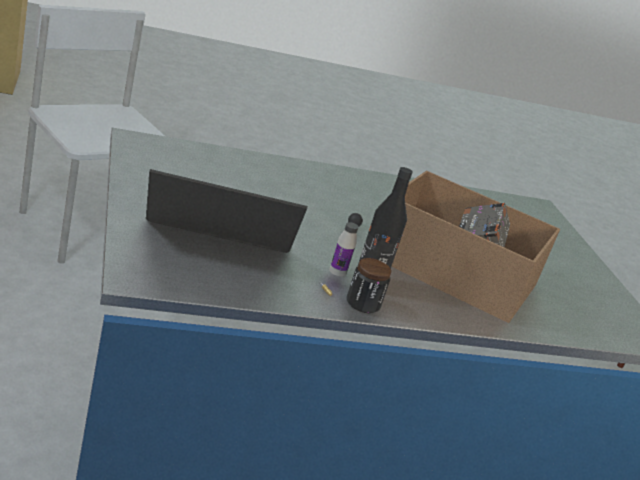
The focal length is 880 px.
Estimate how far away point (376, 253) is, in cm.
201.0
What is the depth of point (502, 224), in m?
2.163
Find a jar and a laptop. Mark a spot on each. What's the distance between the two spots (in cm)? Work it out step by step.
Jar: pixel (369, 285), depth ≈ 192.9 cm
Laptop: pixel (222, 211), depth ≈ 199.0 cm
Difference across the image ≈ 36.6 cm
Depth difference = 199.0 - 192.9 = 6.1 cm
Straight-line distance = √(difference across the image² + depth difference²) = √(36.6² + 6.1²) = 37.1 cm
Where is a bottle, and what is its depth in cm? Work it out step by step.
Pixel: (344, 250)
Opposite edges: (336, 275), (353, 223)
Size in the image = √((353 - 336)² + (275 - 223)²) = 55 px
Actual size ≈ 13.4 cm
Distance from the camera = focal length · actual size / size in the image = 880 · 13.4 / 55 = 214.4 cm
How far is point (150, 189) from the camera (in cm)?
195.1
